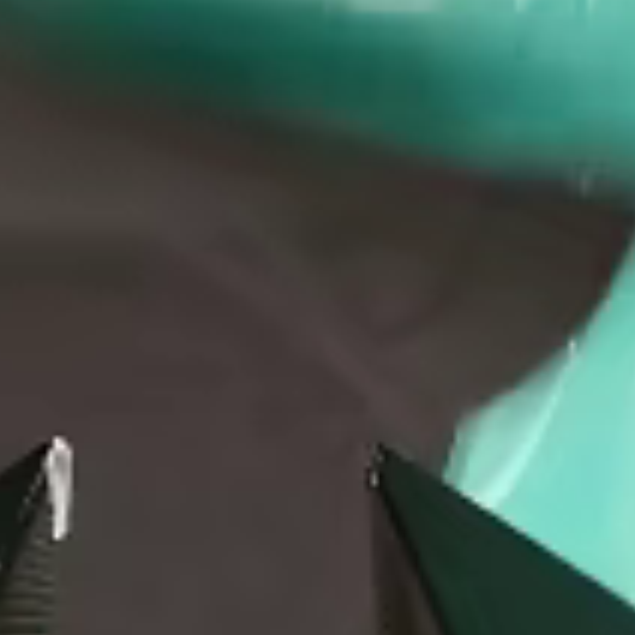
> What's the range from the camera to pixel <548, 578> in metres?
0.14
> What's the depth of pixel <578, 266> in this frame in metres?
0.30
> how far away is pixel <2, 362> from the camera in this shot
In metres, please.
0.33
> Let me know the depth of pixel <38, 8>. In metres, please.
0.30
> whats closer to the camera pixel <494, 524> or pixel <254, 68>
pixel <494, 524>
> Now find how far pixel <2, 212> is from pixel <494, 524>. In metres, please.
0.19
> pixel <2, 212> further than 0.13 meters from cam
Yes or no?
yes
